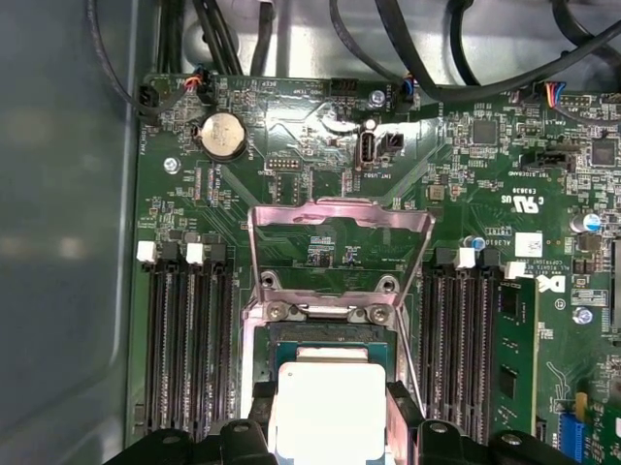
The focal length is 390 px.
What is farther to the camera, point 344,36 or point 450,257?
point 450,257

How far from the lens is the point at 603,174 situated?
18.2 centimetres

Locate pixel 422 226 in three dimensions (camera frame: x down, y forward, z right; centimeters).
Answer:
(-0.3, 12.9, 3.8)

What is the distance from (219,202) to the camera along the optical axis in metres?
0.178

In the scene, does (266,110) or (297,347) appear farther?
(266,110)

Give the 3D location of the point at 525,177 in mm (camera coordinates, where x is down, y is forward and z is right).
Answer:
(-28, 181, 103)

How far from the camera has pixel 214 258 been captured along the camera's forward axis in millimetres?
161

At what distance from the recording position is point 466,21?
0.197 metres

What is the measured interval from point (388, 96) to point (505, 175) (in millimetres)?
67

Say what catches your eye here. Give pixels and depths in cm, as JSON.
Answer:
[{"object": "socket", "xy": [330, 334], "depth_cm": 15.9}, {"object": "cpu", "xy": [330, 401], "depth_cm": 14.6}, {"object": "hinged load plate", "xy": [340, 228], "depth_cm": 17.9}]

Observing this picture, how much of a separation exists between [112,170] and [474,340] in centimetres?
17.6

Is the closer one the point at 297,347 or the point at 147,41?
the point at 297,347

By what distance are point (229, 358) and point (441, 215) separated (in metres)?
0.118

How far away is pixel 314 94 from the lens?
18.1 cm

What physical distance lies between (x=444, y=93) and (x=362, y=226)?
0.226ft

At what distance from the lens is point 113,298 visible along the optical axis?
0.165 meters

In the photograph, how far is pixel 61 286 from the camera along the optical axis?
0.424 feet

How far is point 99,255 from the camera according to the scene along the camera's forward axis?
0.153 metres
